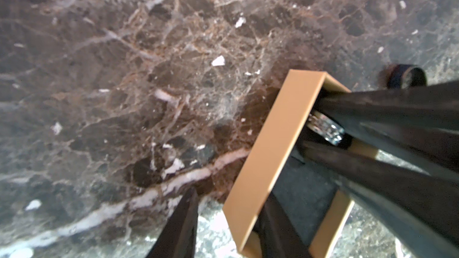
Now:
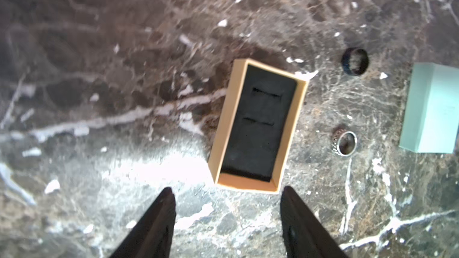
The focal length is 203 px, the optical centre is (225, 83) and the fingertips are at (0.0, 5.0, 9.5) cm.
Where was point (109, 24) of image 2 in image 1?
[39, 92]
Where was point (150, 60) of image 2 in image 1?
[113, 135]
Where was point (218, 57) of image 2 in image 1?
[216, 111]
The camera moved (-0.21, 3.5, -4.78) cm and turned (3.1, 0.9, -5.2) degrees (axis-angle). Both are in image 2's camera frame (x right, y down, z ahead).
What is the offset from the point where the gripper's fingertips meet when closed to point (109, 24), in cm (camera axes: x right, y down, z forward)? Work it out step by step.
Match in image 1: (39, 92)
Lens distortion: small
Without the rotation = (39, 92) rotated by (-3.1, -0.9, 5.2) degrees = (32, 86)
Shift in x = 32 - 109 = -77 px
Pixels from centre = 32 - 225 = -193 px
Depth = (focal length × move right - pixels from centre × move ahead) / shift = (203 × (-0.21) - (-193) × (-4.78)) / (-77) = (-42.63 - 922.54) / (-77) = -965.17 / (-77) = 12.5 cm
Right of the camera ≈ -7.1 cm
Down from the camera ≈ -3.4 cm
Offset = (right, down, depth) - fingertips = (-7.1, -3.4, 12.5) - (0.0, 5.0, 9.5) = (-7.1, -8.4, 3.0) cm
Would closing now pinch that exact spot? no
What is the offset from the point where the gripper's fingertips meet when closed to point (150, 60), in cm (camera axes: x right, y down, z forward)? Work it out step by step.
Match in image 1: (113, 135)
Lens distortion: small
Without the rotation = (113, 135) rotated by (-3.1, -0.9, 5.2) degrees = (102, 137)
Shift in y = 137 - 60 = 77 px
Pixels from centre = 137 - 83 = 54 px
Depth = (focal length × move down - pixels from centre × move ahead) / shift = (203 × 3.5 - 54 × (-4.78)) / 77 = (710.5 - (-258.12)) / 77 = 968.62 / 77 = 12.6 cm
Right of the camera = (x - centre x) × depth / focal length = (150 - 225) × 12.6 / 203 = -4.7 cm
Down from the camera = (y - centre y) × depth / focal length = (60 - 83) × 12.6 / 203 = -1.4 cm
Offset = (right, down, depth) - fingertips = (-4.7, -1.4, 12.6) - (0.0, 5.0, 9.5) = (-4.7, -6.4, 3.1) cm
Would closing now pinch that exact spot? no
